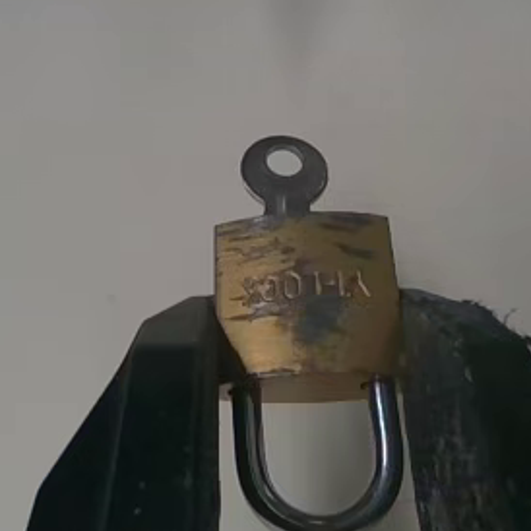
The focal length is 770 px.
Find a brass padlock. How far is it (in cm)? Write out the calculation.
Location: (307, 287)
Opposite edges: (230, 339), (400, 336)
Size in pixels = sqrt((400 - 230)^2 + (339 - 336)^2) = 170 px
Physical size: about 2.0 cm
Depth = focal length * physical size / size in pixels = 770 * 2.0 / 170 = 9.1 cm
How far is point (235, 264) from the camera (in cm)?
9.6
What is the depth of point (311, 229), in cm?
9.6
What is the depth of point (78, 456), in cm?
7.0
